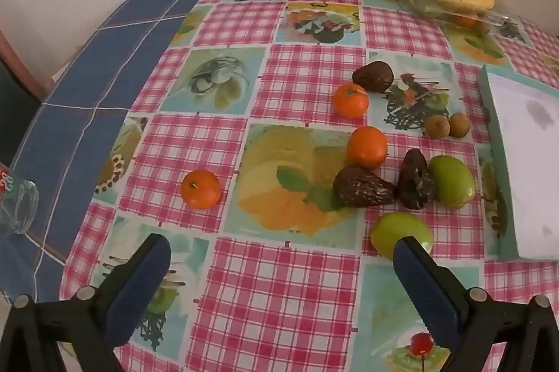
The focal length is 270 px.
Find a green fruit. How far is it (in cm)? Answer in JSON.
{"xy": [455, 186], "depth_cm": 18.9}
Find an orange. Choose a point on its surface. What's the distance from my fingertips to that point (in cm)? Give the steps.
Where the fingertips would meet: pixel (278, 227), depth ≈ 13.1 cm
Orange: pixel (365, 150), depth ≈ 21.5 cm
Forward = object depth − fingertip depth = 21.5 − 13.1 = 8.4 cm
Right of the fingertips ≈ 7.2 cm
Down from the fingertips ≈ -4.0 cm
Straight-line distance = √(forward² + right² + down²) = √(8.4² + 7.2² + (-4.0)²) = 11.8 cm
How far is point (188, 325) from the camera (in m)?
0.181
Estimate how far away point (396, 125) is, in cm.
25.8
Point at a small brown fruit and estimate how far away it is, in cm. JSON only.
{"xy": [436, 123], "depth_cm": 23.0}
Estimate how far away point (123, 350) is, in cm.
16.8
